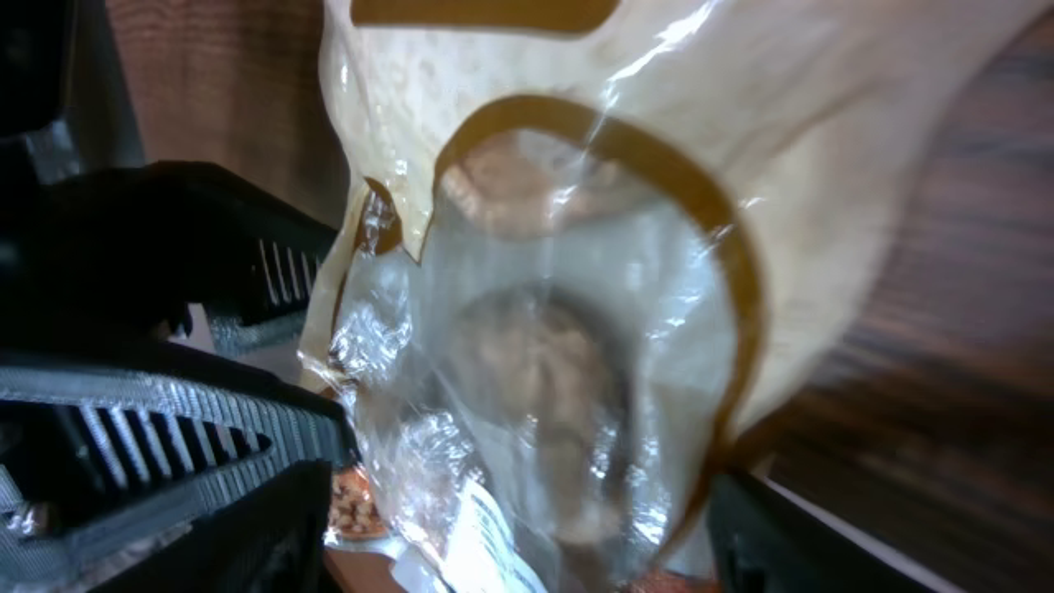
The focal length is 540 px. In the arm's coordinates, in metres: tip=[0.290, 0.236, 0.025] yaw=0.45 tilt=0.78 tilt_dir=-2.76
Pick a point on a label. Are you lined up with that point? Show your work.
Label: pixel (485, 569)
Spot straight below the gripper: (567, 457)
Offset right in the picture: about -0.017 m
Offset up in the picture: about -0.038 m
Picture right, in the arm's axes = (cos(yaw), sin(yaw)) = (cos(0.45), sin(0.45)) = (0.900, 0.435)
Picture up, in the arm's axes = (-sin(yaw), cos(yaw)) = (-0.435, 0.900)
Move = offset right * picture right + offset up * picture up = -0.017 * (0.900, 0.435) + (-0.038) * (-0.435, 0.900) = (0.001, -0.042) m
New position = tip + move = (0.290, 0.236) + (0.001, -0.042) = (0.291, 0.194) m
Distance to move = sqrt(0.001^2 + (-0.042)^2) = 0.042 m
Lined up (within 0.02 m)? 0.042 >= 0.02, so no
